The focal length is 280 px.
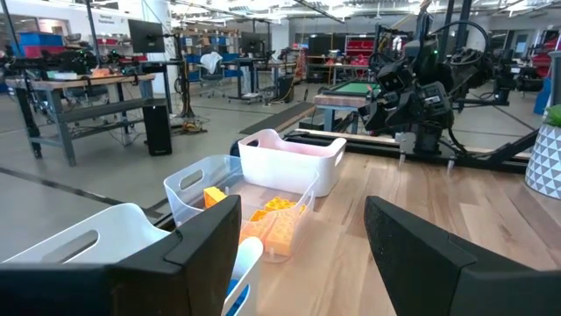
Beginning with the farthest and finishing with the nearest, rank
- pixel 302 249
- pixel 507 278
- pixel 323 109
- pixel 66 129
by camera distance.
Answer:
1. pixel 66 129
2. pixel 323 109
3. pixel 302 249
4. pixel 507 278

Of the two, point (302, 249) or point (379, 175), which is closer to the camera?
point (302, 249)

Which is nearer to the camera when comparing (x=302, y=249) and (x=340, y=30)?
(x=302, y=249)

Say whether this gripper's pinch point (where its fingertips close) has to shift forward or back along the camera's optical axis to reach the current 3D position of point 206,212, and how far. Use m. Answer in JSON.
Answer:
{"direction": "back", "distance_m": 0.022}

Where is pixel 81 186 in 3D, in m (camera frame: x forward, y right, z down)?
(2.453, -1.757, 0.225)

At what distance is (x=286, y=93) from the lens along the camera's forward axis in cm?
479.5

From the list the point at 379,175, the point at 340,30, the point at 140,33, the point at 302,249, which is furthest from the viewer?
the point at 340,30

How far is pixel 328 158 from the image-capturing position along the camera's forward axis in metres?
0.48

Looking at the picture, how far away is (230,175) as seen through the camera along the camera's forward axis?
54.1 centimetres

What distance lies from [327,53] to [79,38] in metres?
3.53

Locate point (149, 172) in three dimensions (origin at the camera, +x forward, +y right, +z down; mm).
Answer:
(2755, -1296, 115)

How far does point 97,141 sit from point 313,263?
400.9 cm

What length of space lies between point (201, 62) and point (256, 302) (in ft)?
16.80

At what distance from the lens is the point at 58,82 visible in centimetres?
232.5

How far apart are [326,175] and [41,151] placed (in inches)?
153.67

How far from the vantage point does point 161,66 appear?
3737 millimetres

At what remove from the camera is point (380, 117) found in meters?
0.58

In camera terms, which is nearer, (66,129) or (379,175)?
(379,175)

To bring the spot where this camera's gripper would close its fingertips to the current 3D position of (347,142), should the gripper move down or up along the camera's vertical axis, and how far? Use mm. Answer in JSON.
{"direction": "up", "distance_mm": 70}

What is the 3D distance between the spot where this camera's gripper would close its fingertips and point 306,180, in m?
0.40

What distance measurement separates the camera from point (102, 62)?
3.04 metres

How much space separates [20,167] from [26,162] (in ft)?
0.35

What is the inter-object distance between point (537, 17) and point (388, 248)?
209.92 inches

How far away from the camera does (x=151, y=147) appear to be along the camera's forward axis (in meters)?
3.23

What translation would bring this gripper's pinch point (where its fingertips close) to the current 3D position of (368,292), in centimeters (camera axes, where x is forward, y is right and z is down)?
(19.6, 8.3, 12.3)

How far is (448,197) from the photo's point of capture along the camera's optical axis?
1.685ft

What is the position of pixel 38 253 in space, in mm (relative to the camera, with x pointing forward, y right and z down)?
(257, -224, 85)
